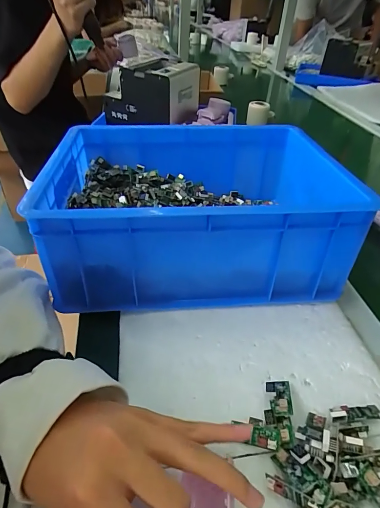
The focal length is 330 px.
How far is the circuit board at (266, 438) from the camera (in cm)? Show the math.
Edges: (249, 441), (280, 441)
Real span ≈ 2.4 cm
Span in the image = 280 − 249 = 31 px
Distance from the camera = focal length × real span ÷ span in the image = 330 × 2.4 ÷ 31 = 25.5 cm
